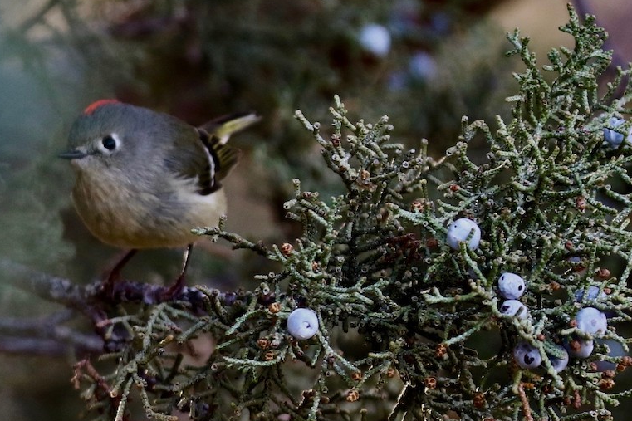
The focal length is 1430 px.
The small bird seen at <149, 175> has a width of 4.5 centimeters.
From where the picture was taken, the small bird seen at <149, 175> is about 39.7 centimeters away.
